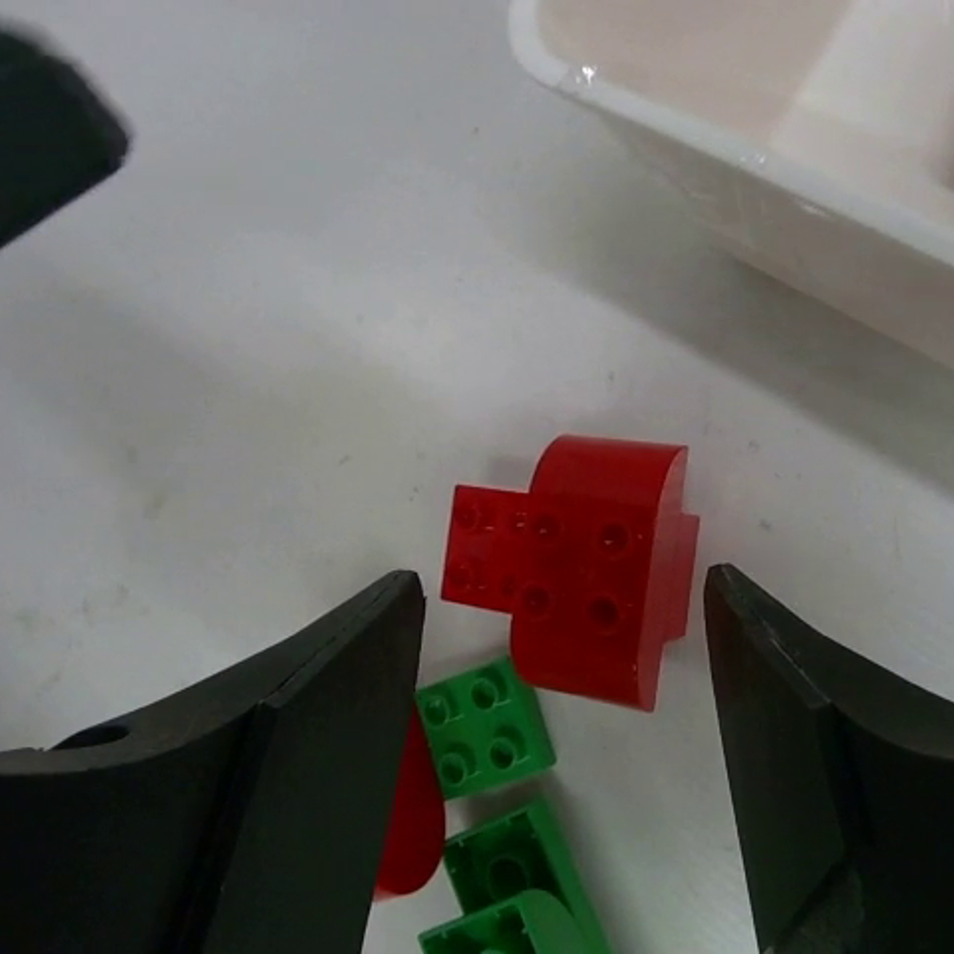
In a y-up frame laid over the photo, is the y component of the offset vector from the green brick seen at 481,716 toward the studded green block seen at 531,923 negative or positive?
negative
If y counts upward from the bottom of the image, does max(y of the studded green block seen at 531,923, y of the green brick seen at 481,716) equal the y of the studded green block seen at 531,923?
no
